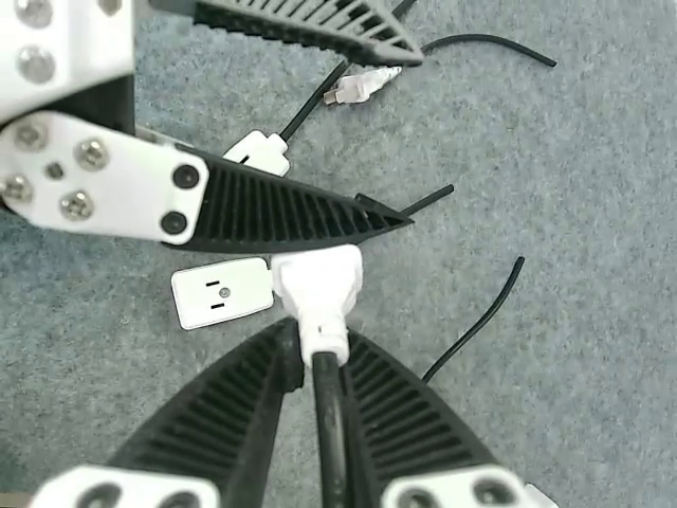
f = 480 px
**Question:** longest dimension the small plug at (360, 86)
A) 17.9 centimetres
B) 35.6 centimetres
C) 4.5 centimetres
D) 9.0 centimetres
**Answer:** C

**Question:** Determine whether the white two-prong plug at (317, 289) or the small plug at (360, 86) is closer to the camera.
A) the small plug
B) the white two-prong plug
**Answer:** B

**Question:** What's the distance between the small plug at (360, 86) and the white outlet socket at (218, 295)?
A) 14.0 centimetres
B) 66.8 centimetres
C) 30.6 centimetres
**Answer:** A

